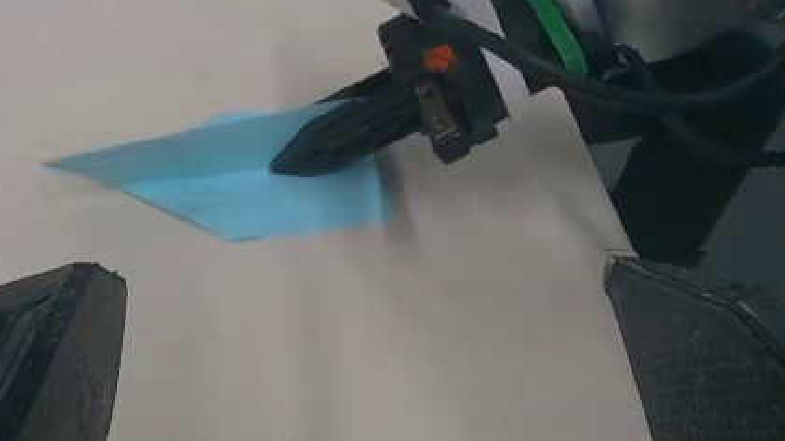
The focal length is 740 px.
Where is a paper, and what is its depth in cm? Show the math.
Location: (207, 175)
Edge pixels: (213, 121), (226, 238)
Size in pixels = sqrt((226 - 213)^2 + (238 - 121)^2) = 118 px
Actual size: about 5.3 cm
Distance from the camera = focal length * actual size / size in pixels = 740 * 5.3 / 118 = 33.2 cm
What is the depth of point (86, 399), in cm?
8.1
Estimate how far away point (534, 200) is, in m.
0.334
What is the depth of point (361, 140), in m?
0.315
